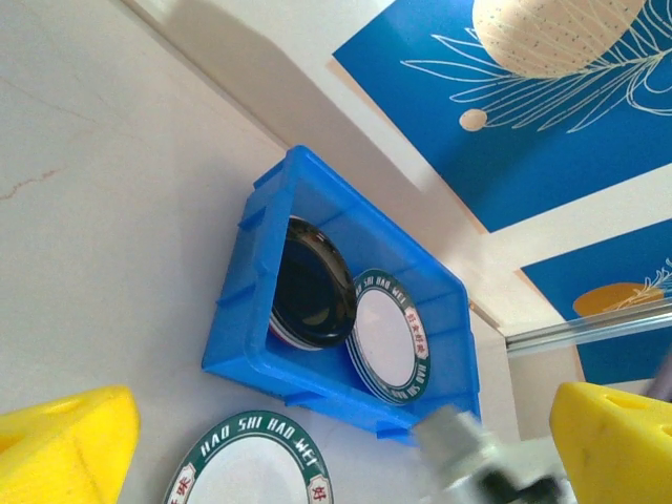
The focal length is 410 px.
Should the black plate at column 316, row 299 go left or right, in this view, to end up in line with the gripper?
right
would the gripper's fingertips end up beyond the black plate at column 316, row 299 after going 0.2 m forward? Write 1 for yes and 0 for no.
0
Hey, can you tell whether the plastic bin at column 320, row 380 is left or right of the gripper in this picture?
left
quick one: in the image, would the black plate at column 316, row 299 go down or up to get to the plastic bin at column 320, row 380?
down
